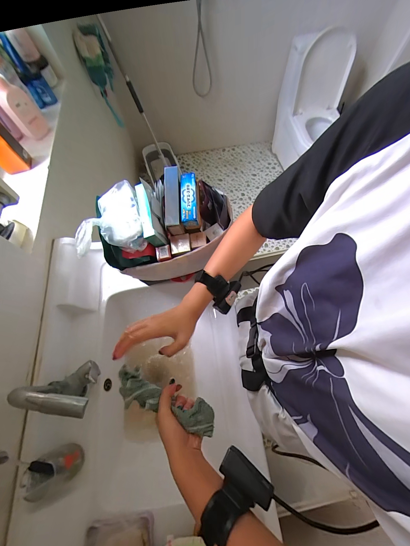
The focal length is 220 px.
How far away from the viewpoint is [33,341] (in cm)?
50.1

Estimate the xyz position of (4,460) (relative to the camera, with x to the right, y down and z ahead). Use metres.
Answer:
(-0.319, 0.298, 0.350)

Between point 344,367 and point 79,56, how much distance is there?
1.525 meters

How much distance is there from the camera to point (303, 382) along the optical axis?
0.796ft

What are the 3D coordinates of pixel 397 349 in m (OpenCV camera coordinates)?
(0.137, 0.054, 0.157)

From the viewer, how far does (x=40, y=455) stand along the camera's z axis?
17.60 inches

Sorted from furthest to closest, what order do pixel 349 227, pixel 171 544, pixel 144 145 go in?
pixel 144 145 > pixel 171 544 > pixel 349 227

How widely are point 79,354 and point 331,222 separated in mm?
617

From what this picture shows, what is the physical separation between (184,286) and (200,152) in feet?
6.015

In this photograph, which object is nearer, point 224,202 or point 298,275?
point 298,275

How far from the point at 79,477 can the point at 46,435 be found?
0.111 meters

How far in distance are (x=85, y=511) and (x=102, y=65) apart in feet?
5.558

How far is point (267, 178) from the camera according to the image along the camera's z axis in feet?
6.078

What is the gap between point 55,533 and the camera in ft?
1.370

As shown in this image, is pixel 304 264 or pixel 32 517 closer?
pixel 304 264

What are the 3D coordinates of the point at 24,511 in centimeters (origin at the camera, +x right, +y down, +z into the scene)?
(-32.9, 43.6, 40.2)

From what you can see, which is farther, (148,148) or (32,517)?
(148,148)

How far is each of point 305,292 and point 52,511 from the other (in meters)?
0.619

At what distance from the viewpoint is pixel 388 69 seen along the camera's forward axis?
140.1cm

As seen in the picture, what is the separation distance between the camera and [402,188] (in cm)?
16.1

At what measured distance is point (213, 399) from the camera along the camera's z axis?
590mm

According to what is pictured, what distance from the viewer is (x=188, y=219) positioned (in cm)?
42.4

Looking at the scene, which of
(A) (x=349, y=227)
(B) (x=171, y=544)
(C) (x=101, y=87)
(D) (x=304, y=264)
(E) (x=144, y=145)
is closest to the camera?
(A) (x=349, y=227)
